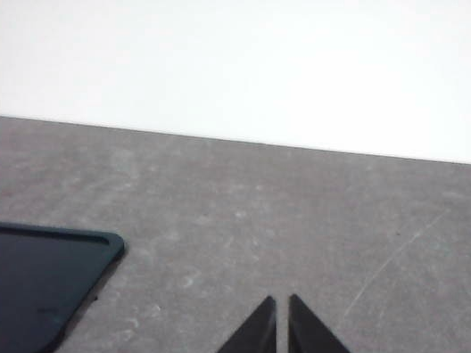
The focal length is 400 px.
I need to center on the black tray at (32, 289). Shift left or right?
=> left
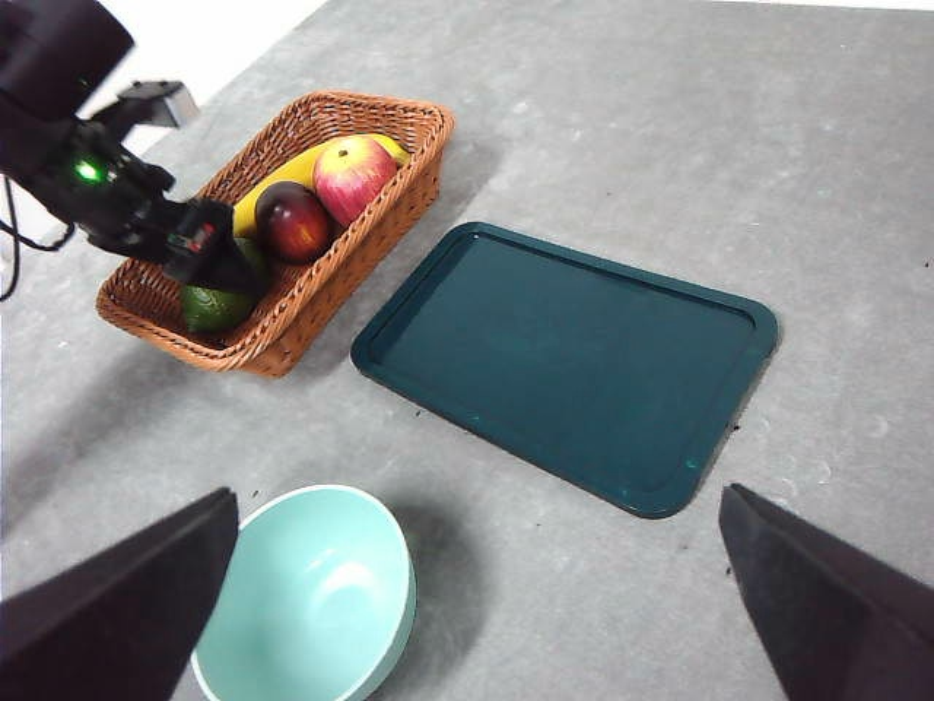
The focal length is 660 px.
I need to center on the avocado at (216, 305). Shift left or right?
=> left
